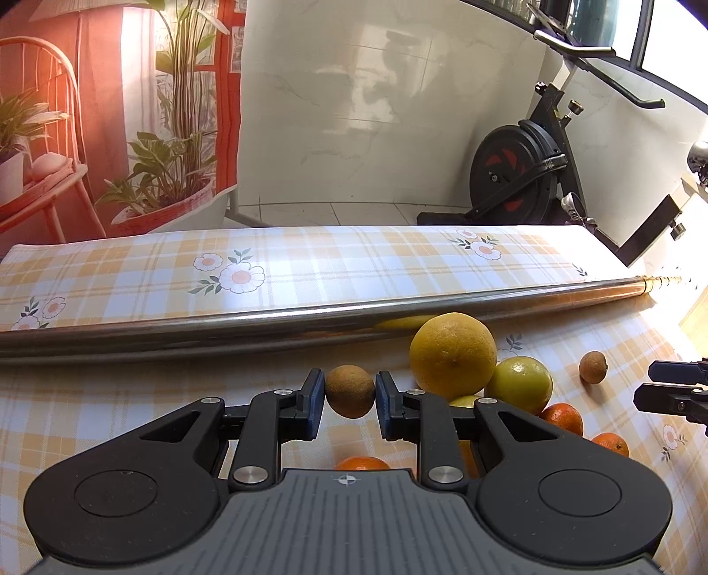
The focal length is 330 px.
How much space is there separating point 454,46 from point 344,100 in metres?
0.523

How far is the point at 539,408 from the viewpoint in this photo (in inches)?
6.95

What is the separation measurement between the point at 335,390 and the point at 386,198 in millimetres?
1404

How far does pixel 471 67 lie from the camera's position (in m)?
1.054

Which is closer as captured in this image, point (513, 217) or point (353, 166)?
point (513, 217)

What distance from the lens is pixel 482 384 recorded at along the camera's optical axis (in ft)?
0.587

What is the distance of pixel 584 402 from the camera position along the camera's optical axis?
216 millimetres

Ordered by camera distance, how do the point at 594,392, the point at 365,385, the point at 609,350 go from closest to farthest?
the point at 365,385 < the point at 594,392 < the point at 609,350

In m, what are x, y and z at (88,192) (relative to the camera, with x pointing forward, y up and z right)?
(0.542, 0.240, -0.581)

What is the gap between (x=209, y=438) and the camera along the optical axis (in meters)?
0.077

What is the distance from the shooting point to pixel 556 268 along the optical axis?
14.24 inches

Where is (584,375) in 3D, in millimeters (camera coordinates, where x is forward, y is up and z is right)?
(227, -66, 204)

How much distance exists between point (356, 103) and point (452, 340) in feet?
3.926

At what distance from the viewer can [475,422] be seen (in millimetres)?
91

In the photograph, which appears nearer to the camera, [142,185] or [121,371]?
[121,371]

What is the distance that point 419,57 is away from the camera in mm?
1004

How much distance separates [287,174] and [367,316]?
1.153m

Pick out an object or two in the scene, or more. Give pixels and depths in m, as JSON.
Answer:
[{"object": "small brown fruit", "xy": [350, 392], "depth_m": 0.137}, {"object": "steel pole", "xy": [177, 330], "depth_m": 0.185}, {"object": "checked tablecloth", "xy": [133, 398], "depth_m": 0.170}, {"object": "large yellow citrus", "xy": [452, 354], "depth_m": 0.176}]
